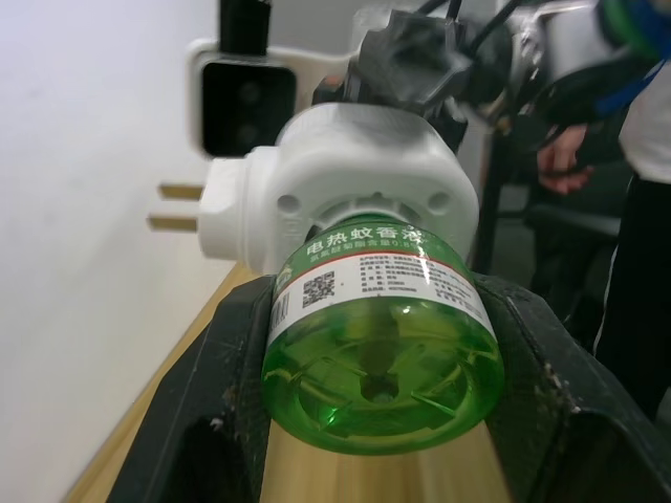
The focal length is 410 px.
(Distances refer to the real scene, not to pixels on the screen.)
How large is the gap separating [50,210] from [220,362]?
0.871 ft

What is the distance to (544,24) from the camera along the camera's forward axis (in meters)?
0.251

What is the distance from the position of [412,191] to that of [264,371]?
5.5 cm

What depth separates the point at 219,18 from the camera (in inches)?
6.73

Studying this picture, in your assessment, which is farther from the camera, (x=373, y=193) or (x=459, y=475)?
(x=459, y=475)

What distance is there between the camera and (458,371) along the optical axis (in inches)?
2.79

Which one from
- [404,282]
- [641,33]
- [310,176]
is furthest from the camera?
[641,33]

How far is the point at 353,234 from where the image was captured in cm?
7.7

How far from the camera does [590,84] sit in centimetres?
24.8

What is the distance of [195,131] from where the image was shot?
18.1 cm

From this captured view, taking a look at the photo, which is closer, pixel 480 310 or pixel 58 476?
pixel 480 310

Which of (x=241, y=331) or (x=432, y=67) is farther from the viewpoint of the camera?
(x=432, y=67)

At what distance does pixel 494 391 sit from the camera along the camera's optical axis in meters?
0.072

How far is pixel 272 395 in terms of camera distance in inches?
2.81

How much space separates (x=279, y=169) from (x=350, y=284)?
0.147 ft

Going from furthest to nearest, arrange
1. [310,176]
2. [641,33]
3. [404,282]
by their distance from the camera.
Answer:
[641,33] > [310,176] > [404,282]

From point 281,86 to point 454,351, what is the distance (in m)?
0.151

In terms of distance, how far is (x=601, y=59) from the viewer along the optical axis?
0.239 m

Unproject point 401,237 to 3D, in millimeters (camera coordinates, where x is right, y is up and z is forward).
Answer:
(12, 3, 76)

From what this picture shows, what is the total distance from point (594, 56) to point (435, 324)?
257 mm

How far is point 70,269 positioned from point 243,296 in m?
0.258

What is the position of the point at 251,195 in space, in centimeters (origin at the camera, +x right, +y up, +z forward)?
(-2.1, 1.4, 10.5)

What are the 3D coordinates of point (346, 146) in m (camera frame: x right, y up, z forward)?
(0.003, 0.024, 0.096)
